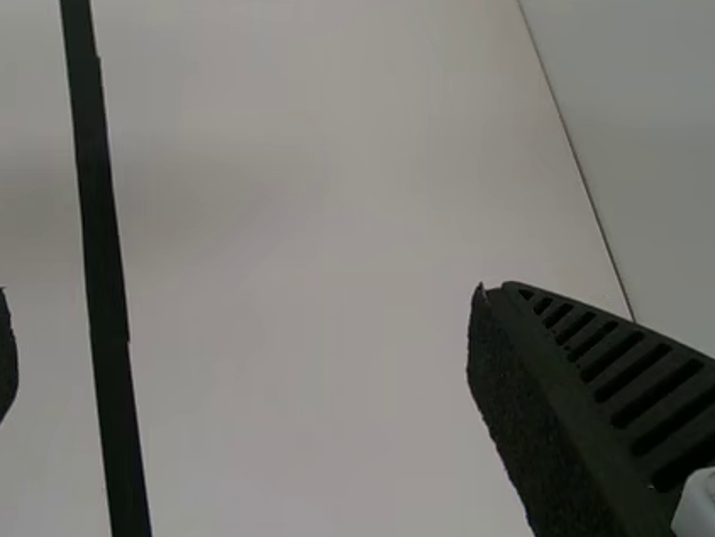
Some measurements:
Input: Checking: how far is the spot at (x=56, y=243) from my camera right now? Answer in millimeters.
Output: 343 millimeters.
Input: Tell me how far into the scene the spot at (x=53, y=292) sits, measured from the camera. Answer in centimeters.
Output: 33.4 centimeters.
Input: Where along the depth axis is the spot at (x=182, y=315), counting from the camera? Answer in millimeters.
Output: 350 millimeters.
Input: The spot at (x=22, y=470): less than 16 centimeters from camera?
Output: No.
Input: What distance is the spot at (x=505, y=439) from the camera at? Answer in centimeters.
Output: 10.2 centimeters.
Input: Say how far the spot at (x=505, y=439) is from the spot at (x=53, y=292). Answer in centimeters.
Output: 29.4 centimeters.
